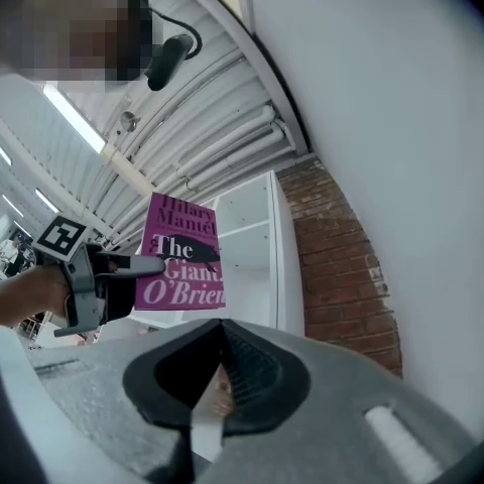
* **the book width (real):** 6.1 inches
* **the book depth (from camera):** 10.6 inches
